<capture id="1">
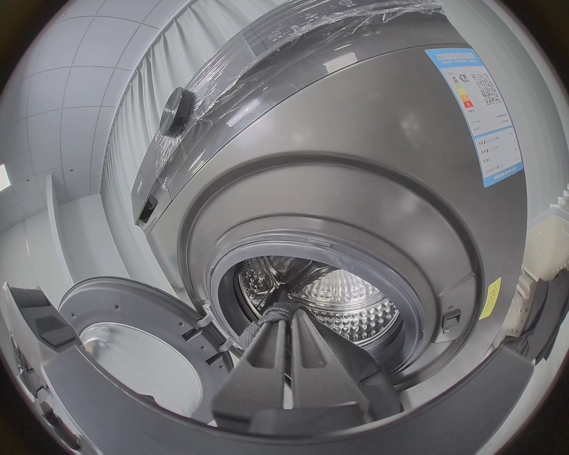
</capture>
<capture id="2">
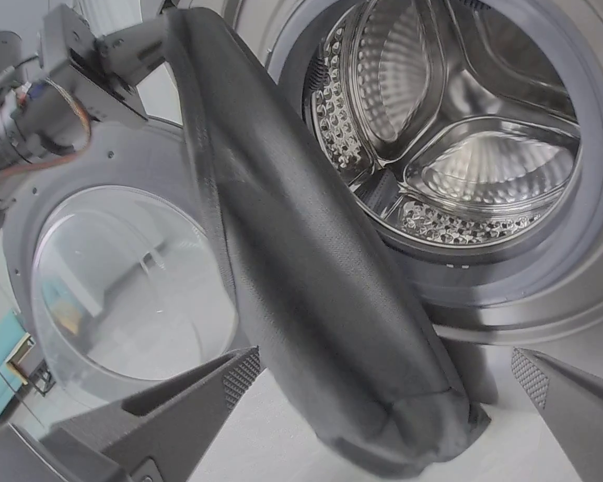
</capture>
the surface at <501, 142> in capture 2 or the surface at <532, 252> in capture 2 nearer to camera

the surface at <532, 252> in capture 2

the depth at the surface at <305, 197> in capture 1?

12.6 centimetres

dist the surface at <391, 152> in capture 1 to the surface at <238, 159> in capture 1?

12.1 centimetres

